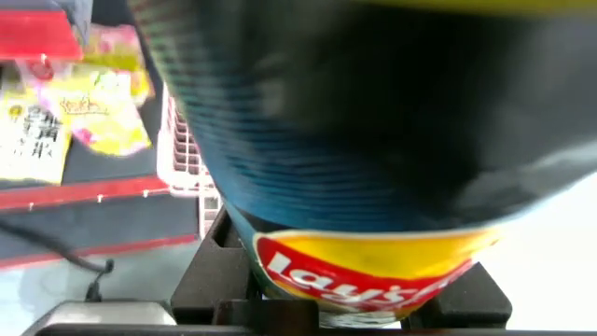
Need to know the nearer one: the spot at pixel (103, 56) or the spot at pixel (121, 245).
spot at pixel (103, 56)
Estimate the true distance between the spot at pixel (103, 56) and the spot at pixel (84, 267). Answer in mm. Leave out the unit.
729
How far does the spot at pixel (120, 120) sit from the spot at pixel (121, 245) (mm)? Leave out the unit.
566
How far from the camera would you say the spot at pixel (105, 85) is (mm)? Leave out the unit.
501
I need to know which of the spot at pixel (84, 267) and the spot at pixel (120, 120) is farther from the camera.
spot at pixel (84, 267)
The spot at pixel (162, 259) and the spot at pixel (14, 50): distance (mm)? Leave out the unit.
863
